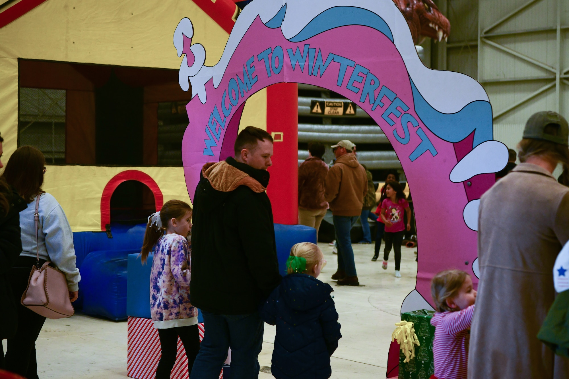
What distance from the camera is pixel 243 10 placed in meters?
4.99

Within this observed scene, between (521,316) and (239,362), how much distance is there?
1.52 metres

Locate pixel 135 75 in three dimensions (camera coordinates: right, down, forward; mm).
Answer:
(-1770, -1360, 7602)

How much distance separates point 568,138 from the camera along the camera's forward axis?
2566mm

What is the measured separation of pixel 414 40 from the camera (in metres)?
4.14

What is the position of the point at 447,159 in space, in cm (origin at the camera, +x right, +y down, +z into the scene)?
(92, -17, 358)

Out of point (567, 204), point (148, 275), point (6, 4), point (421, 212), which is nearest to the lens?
point (567, 204)

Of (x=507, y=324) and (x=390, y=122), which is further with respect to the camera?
(x=390, y=122)

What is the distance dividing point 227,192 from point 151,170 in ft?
14.8

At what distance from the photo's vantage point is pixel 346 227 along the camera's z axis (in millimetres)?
8164

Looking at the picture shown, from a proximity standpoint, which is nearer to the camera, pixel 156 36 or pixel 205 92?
pixel 205 92

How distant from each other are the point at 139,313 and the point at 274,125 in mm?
3490

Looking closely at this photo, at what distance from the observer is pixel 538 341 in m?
2.36

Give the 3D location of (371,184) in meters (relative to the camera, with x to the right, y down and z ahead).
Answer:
(1.61, -0.10, 11.87)

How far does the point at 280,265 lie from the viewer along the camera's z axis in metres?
6.86

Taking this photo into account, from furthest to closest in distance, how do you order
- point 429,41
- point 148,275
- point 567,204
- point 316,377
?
point 429,41, point 148,275, point 316,377, point 567,204

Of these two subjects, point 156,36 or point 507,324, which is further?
point 156,36

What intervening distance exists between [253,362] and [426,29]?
22.4 feet

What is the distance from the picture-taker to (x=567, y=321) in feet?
6.06

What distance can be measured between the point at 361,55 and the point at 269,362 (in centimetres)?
249

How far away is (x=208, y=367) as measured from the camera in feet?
11.0

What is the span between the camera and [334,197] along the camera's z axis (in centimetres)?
816

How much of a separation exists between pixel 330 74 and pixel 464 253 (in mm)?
1441
